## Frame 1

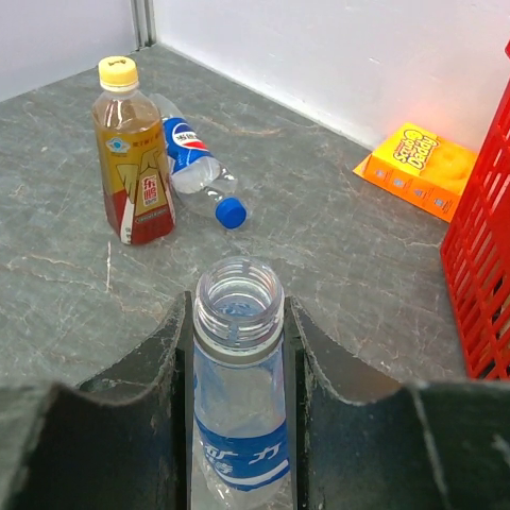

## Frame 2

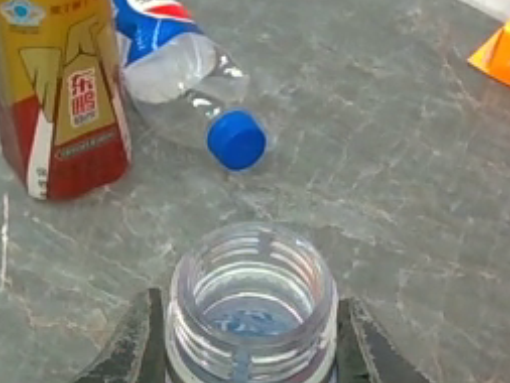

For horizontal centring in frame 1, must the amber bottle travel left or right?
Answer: right
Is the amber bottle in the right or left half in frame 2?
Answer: left
